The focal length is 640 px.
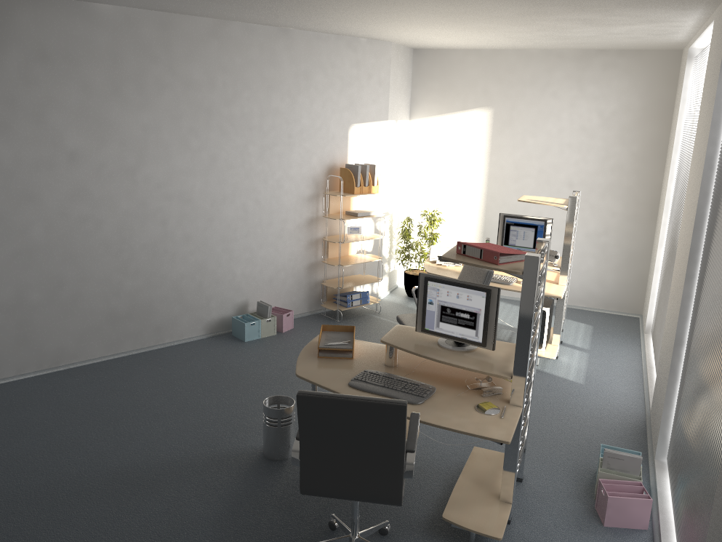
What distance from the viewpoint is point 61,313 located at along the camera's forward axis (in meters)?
5.43

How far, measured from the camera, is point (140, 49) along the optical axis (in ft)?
17.7

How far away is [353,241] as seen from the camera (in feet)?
22.6

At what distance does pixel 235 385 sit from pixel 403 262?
3.21m

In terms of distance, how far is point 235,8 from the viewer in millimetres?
5106

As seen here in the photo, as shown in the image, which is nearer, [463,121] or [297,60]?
[297,60]

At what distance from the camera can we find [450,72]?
7.82 m

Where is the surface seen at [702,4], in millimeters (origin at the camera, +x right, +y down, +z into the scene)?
(2189, -1710, 4143)

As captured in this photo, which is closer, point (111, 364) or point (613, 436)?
point (613, 436)

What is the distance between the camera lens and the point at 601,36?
6024 millimetres

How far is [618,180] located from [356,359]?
4733 millimetres

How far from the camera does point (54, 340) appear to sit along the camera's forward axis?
5436mm

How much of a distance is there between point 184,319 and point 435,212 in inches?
129

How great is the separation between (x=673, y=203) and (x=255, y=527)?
4.96 metres

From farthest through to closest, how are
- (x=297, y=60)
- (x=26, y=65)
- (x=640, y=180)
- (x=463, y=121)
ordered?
(x=463, y=121)
(x=640, y=180)
(x=297, y=60)
(x=26, y=65)

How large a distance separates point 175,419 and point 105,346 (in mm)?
1431

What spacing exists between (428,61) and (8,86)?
478 cm

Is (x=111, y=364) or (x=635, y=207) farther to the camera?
(x=635, y=207)

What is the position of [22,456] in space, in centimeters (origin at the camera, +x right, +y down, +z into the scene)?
(-219, 120, 416)

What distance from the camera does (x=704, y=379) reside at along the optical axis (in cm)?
327

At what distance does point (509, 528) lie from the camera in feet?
11.9

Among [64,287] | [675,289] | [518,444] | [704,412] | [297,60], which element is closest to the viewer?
[704,412]

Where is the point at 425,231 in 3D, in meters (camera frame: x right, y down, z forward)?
(0.78, -0.47, 7.77)
